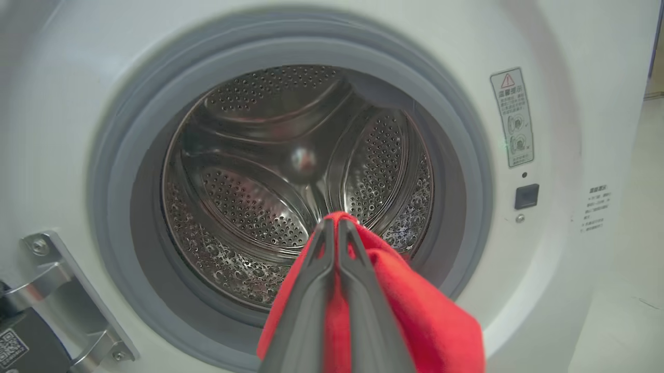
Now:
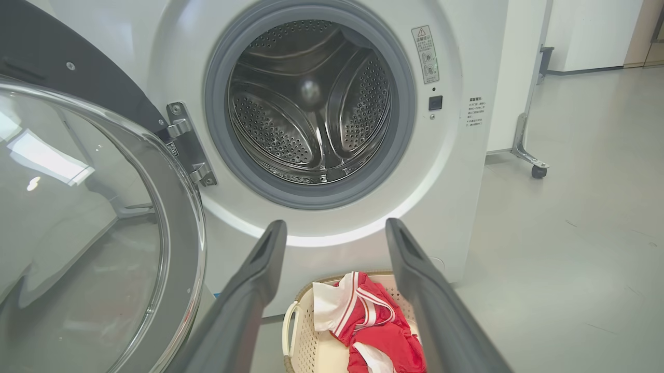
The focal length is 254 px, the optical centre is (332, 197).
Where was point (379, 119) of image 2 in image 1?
[421, 221]
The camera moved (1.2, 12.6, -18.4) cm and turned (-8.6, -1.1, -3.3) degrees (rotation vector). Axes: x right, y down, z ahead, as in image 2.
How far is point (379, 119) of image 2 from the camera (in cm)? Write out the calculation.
In image 1: (421, 221)
Lens distortion: small
Corrected for the turn = (421, 221) rotated by (8.6, 1.1, 3.3) degrees = (426, 188)
Parallax in y = 188 - 119 = 69 px
Pixels from centre = 188 - 197 = -9 px
Depth = (focal length * move down - pixels from centre * move ahead) / parallax = (254 * 12.6 - (-9) * (-18.4)) / 69 = (3200.4 - 165.6) / 69 = 3034.8 / 69 = 44.0 cm
